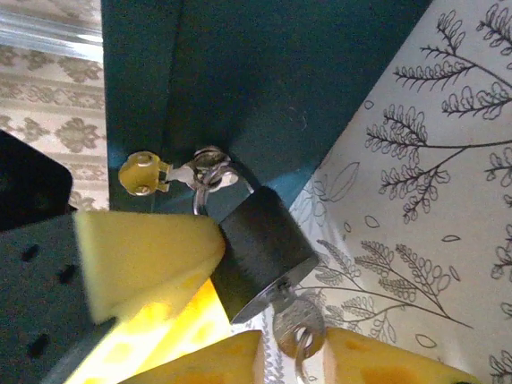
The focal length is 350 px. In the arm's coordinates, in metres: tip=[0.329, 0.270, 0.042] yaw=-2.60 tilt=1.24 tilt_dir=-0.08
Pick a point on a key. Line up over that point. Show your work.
Key: at (297, 325)
Spot straight below the gripper: (309, 345)
Error right in the picture ≈ -0.004 m
Error up in the picture ≈ 0.005 m
Picture right, in the arm's axes = (cos(yaw), sin(yaw)) = (cos(-2.60), sin(-2.60)) = (-0.857, -0.516)
Picture up, in the arm's axes = (-sin(yaw), cos(yaw)) = (0.516, -0.857)
Move = error right × picture right + error up × picture up = -0.004 × (-0.857, -0.516) + 0.005 × (0.516, -0.857) = (0.006, -0.002) m
New position = tip + move = (0.329, 0.270) + (0.006, -0.002) = (0.335, 0.268) m
Length of the move = √(0.006² + (-0.002)²) = 0.006 m
Lined up before the move (within 0.02 m)? 0.006 < 0.02, so yes
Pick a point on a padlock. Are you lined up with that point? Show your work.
Padlock: at (261, 255)
Spot straight below the gripper: (309, 345)
Error right in the picture ≈ -0.004 m
Error up in the picture ≈ 0.025 m
Picture right, in the arm's axes = (cos(yaw), sin(yaw)) = (cos(-2.60), sin(-2.60)) = (-0.857, -0.516)
Picture up, in the arm's axes = (-sin(yaw), cos(yaw)) = (0.516, -0.857)
Move = error right × picture right + error up × picture up = -0.004 × (-0.857, -0.516) + 0.025 × (0.516, -0.857) = (0.016, -0.019) m
New position = tip + move = (0.329, 0.270) + (0.016, -0.019) = (0.345, 0.251) m
Length of the move = √(0.016² + (-0.019)²) = 0.025 m
Lined up (within 0.02 m)? 0.025 ≥ 0.02, so no
